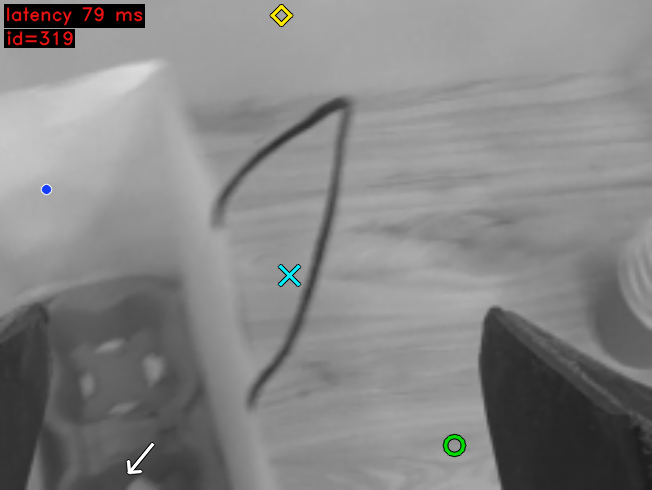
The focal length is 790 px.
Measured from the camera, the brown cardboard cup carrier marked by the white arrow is 472 mm away.
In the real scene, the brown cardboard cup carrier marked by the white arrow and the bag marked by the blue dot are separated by 182 mm, point to point.
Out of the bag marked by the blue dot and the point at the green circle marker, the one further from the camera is the point at the green circle marker.
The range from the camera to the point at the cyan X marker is 599 mm.
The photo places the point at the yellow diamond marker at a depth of 578 mm.
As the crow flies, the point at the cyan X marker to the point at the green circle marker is 170 mm.
